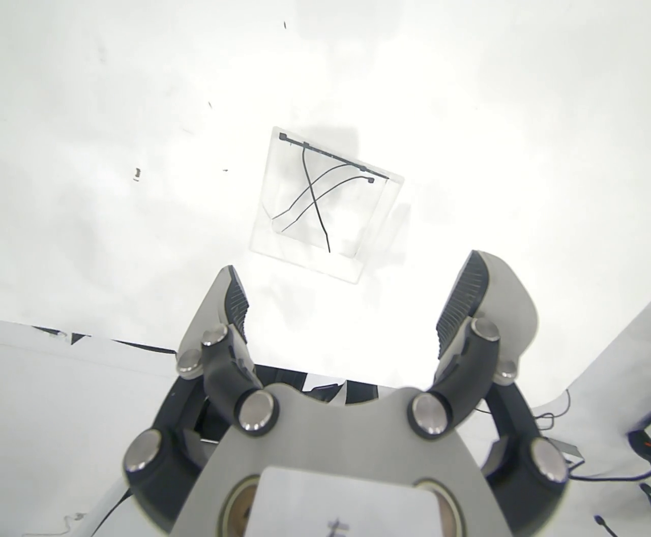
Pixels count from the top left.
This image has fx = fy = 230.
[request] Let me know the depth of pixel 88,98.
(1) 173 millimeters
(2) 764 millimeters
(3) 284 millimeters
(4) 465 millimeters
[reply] (1)
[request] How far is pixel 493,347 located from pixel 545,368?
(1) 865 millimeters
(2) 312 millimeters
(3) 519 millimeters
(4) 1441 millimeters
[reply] (2)
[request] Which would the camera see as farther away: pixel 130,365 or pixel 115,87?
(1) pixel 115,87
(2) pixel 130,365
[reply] (2)
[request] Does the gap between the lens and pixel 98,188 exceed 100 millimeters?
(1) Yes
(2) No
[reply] (1)
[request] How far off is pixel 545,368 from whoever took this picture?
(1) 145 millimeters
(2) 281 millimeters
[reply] (2)
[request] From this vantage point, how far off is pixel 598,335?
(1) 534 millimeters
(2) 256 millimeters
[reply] (2)
